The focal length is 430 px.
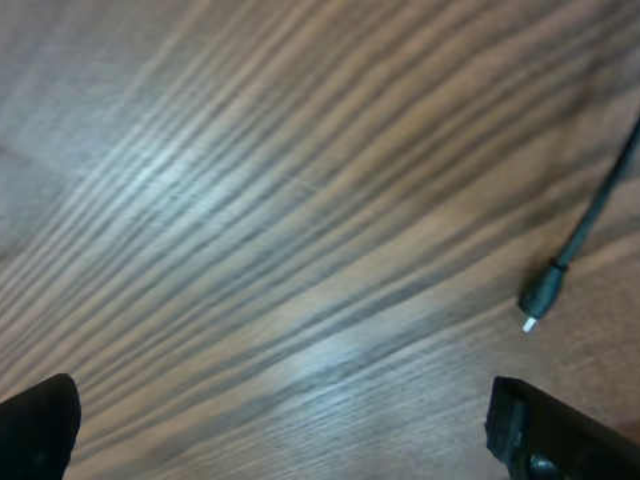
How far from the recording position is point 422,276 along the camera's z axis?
16.2 centimetres

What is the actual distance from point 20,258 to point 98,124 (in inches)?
3.79

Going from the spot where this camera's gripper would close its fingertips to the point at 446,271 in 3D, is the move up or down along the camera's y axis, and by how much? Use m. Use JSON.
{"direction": "up", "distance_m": 0.023}

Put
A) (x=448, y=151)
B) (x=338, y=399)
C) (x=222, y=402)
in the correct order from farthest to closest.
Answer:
(x=222, y=402) > (x=338, y=399) > (x=448, y=151)

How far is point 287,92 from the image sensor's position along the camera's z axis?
0.148 m

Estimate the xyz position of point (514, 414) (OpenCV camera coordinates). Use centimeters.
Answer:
(3.9, 3.5, 9.0)

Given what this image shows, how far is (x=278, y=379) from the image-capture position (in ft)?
0.654

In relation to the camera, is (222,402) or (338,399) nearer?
(338,399)

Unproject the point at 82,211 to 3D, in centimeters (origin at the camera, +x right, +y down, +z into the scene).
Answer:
(-11.0, -1.3, 19.1)

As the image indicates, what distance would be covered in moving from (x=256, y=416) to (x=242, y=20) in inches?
6.92

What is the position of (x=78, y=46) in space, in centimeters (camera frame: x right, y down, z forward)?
(-9.4, -7.5, 16.0)

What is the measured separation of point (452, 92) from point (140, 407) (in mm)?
221

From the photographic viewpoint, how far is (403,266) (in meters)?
0.162

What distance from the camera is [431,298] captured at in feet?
0.538

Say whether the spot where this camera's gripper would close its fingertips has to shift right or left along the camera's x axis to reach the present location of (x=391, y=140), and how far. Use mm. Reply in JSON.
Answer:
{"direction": "right", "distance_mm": 30}

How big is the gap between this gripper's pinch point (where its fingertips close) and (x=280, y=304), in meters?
0.089

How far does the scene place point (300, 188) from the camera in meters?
0.160

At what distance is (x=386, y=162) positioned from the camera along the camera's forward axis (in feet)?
0.488

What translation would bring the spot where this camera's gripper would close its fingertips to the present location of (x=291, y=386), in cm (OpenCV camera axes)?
(-0.7, 3.3, 10.4)

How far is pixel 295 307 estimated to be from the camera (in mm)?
181

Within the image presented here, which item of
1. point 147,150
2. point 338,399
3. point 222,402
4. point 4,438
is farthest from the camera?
point 222,402

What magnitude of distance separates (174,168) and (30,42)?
0.078 metres

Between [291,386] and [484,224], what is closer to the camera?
[484,224]

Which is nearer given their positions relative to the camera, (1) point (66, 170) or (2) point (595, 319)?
(2) point (595, 319)

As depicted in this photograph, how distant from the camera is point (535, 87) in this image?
0.130 m

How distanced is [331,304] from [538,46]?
0.111 m

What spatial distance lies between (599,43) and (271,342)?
0.156 metres
